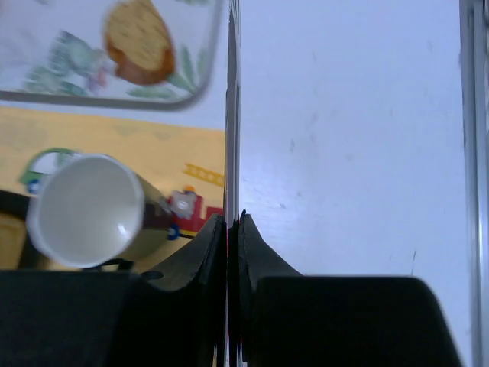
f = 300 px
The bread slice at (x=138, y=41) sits 34.4 cm from the camera.
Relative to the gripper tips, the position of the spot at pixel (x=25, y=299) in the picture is lower.
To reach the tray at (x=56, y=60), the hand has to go left.
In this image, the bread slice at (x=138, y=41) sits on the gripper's left.
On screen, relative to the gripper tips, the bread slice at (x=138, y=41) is higher.
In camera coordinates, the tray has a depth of 37.1 cm.
